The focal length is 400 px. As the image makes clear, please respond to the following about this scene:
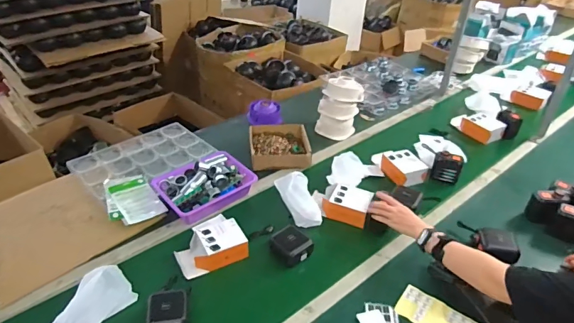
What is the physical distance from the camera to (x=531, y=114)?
1983 millimetres

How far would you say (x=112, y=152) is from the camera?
1433mm

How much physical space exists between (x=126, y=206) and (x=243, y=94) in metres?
1.228

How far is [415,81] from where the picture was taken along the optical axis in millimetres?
2005

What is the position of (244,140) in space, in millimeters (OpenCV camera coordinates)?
(-177, -84, 1628)

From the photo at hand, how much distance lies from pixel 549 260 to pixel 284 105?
1.344 m

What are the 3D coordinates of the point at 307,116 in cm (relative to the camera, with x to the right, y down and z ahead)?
(10.1, -22.5, 199.4)

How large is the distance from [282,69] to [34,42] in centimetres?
157.0

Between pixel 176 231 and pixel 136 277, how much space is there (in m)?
0.201

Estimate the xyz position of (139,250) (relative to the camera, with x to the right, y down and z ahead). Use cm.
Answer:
(-41.8, 25.1, 111.3)

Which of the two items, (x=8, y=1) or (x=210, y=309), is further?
(x=8, y=1)

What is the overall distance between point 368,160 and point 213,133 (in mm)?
642

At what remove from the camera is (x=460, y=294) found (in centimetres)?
97.0

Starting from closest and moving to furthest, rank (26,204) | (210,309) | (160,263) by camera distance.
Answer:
1. (210,309)
2. (160,263)
3. (26,204)

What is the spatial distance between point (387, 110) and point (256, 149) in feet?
2.304

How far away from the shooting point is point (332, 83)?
1.563m

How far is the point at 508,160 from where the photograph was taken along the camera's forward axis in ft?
5.082

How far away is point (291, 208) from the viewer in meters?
1.222

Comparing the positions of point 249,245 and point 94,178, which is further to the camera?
point 94,178

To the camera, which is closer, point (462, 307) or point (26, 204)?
point (462, 307)

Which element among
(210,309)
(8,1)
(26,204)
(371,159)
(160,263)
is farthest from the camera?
(8,1)

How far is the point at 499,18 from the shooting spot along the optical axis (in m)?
2.496

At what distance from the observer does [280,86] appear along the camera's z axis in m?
2.308
